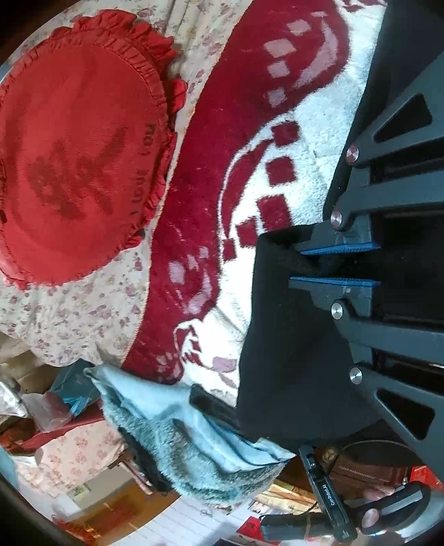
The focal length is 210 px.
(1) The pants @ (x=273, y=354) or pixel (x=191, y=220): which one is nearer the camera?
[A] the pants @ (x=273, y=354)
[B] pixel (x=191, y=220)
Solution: A
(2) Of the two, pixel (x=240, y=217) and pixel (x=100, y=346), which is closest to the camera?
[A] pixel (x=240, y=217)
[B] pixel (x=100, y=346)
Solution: A
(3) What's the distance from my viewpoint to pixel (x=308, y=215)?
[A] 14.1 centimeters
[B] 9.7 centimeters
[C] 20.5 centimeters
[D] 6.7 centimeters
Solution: A
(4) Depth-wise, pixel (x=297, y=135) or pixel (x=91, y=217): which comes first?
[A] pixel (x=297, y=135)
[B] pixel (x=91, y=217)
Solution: A
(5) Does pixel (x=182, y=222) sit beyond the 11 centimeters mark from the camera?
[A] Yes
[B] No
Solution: A
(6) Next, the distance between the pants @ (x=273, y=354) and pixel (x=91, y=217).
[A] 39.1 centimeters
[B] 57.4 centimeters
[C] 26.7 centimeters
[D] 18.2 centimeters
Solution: C
